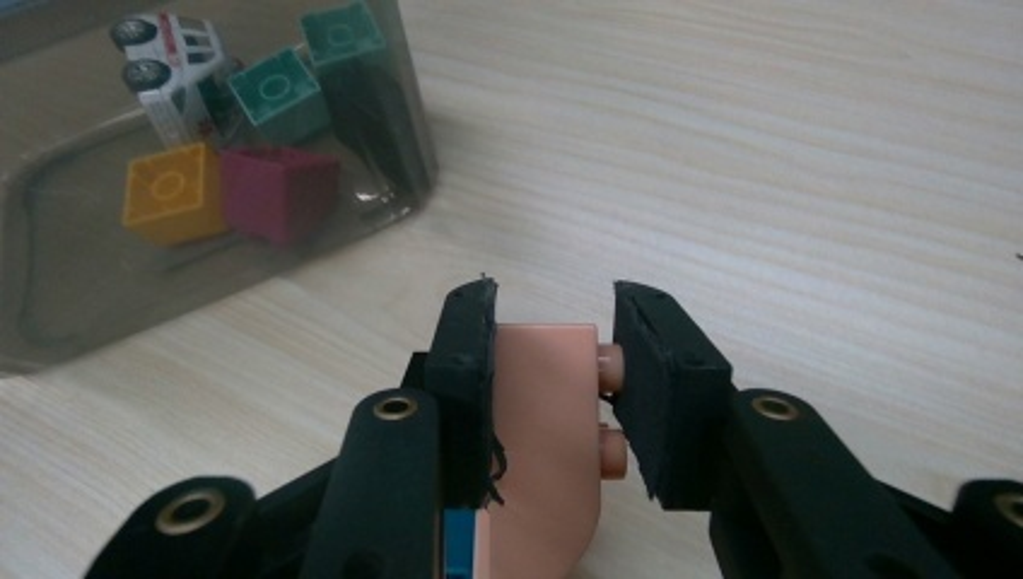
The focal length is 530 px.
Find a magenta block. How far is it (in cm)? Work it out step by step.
Position in the image: (278, 182)
Endpoints: (223, 196), (336, 196)
Size in pixels = 336 - 223 = 113 px
Physical size ≈ 4.3 cm
Distance from the camera = focal length × physical size / size in pixels = 530 × 4.3 / 113 = 20.2 cm
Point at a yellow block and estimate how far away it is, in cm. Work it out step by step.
Position in the image: (172, 189)
Endpoints: (126, 201), (217, 191)
Size in pixels = √((217 - 126)² + (201 - 191)²) = 92 px
Physical size ≈ 3.5 cm
Distance from the camera = focal length × physical size / size in pixels = 530 × 3.5 / 92 = 20.2 cm
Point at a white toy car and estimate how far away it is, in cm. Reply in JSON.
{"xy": [179, 66], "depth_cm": 21.1}
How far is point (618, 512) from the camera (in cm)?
16.3
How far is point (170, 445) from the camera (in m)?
0.189
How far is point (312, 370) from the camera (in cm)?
19.5
